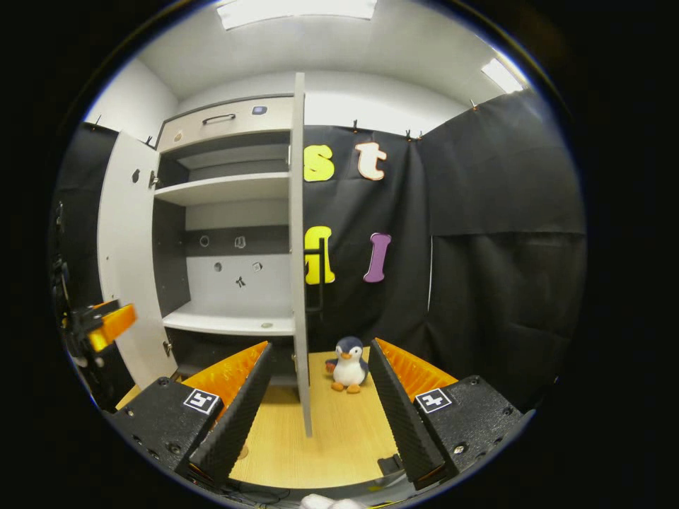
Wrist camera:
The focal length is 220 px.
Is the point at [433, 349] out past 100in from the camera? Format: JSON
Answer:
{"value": false}
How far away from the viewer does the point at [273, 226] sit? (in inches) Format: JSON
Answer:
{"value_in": 30.3}
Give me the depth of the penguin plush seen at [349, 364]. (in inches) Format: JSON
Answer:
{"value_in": 25.0}
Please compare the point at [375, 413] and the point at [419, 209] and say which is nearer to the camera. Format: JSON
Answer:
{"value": "point at [375, 413]"}
